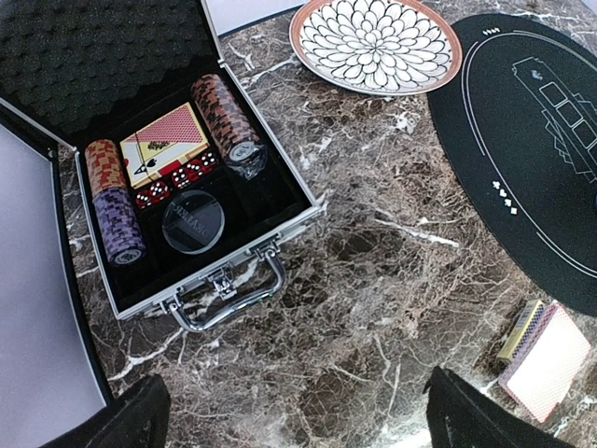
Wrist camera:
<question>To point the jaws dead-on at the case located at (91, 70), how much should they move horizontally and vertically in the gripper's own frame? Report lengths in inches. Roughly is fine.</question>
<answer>left by 8, then up by 5</answer>
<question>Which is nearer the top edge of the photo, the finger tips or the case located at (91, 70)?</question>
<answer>the case located at (91, 70)</answer>
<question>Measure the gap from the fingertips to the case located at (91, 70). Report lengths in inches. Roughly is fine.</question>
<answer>13</answer>
